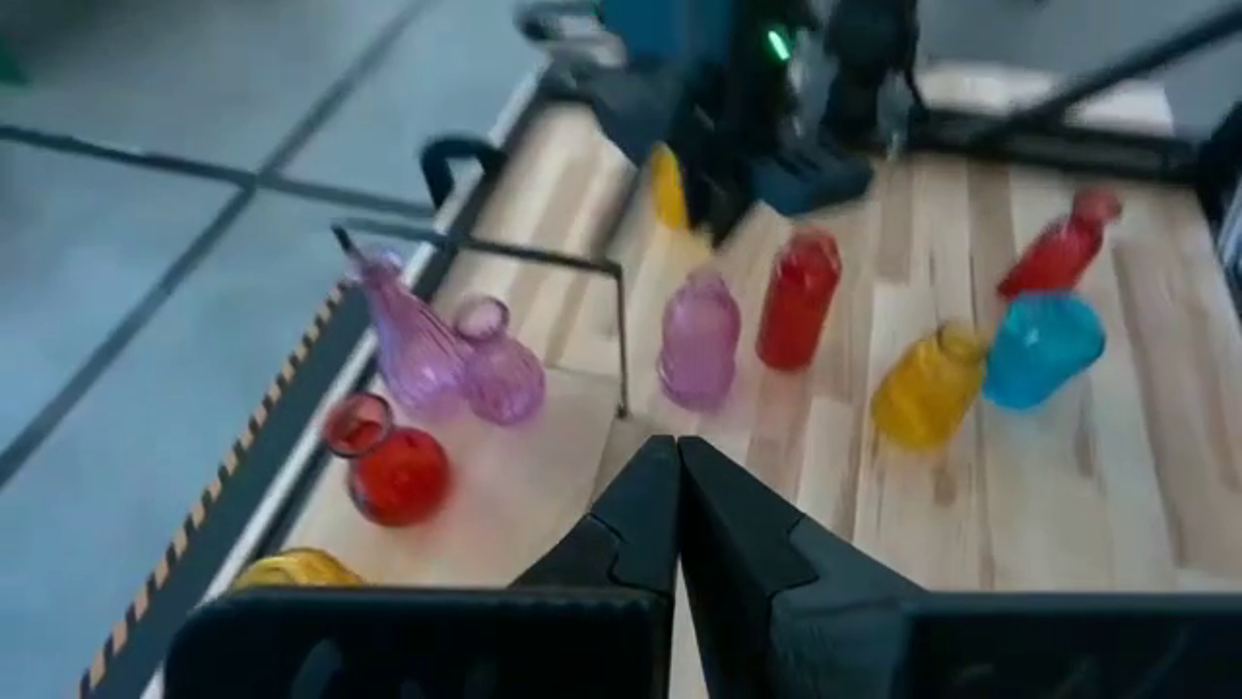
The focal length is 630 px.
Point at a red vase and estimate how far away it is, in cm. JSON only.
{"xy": [1050, 268], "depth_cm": 53.6}
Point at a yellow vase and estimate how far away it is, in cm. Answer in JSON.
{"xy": [928, 387], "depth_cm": 45.1}
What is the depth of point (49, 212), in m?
1.972
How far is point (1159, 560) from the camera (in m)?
0.447
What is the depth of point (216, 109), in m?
2.256
